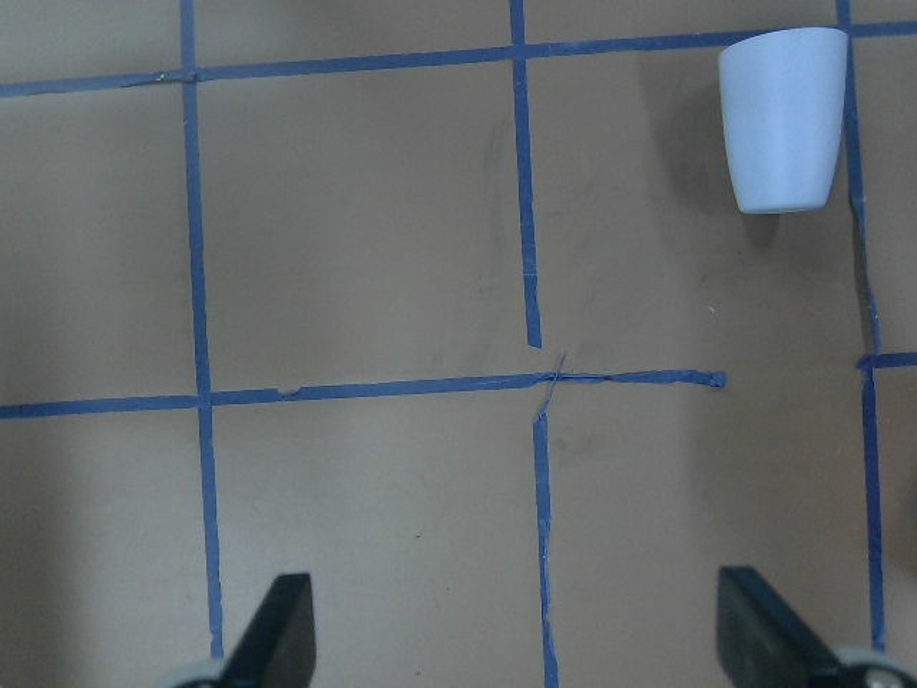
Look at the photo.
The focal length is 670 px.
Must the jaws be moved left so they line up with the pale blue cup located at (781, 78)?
Nope

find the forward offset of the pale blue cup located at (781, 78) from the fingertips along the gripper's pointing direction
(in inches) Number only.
10.8

